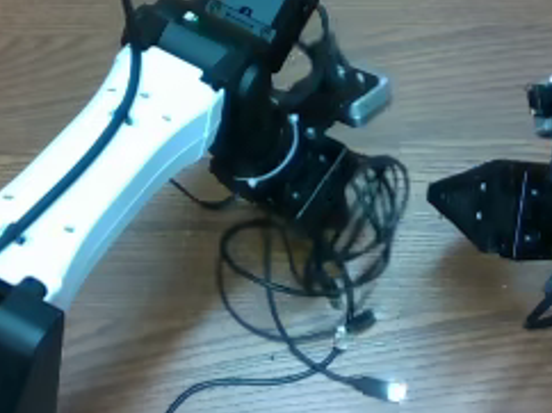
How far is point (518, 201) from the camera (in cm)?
70.0
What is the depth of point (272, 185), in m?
0.73
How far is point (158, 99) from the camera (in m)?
0.55
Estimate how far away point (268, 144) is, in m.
0.70
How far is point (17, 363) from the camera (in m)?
0.44
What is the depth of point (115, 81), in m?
0.56
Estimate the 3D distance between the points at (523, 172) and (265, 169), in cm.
17.3
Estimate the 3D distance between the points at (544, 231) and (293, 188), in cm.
17.4
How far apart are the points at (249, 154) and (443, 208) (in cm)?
17.2
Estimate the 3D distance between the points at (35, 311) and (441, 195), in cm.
41.1
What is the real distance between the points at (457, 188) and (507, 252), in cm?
7.9
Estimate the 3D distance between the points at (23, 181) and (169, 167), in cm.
9.5
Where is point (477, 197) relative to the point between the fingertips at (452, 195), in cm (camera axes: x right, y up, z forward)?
2.1, -0.2, 0.5
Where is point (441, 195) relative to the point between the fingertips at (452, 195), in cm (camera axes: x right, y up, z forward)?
-1.3, 0.0, -2.2
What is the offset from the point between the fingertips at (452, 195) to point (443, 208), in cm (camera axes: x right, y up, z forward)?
-1.2, -1.0, -2.5
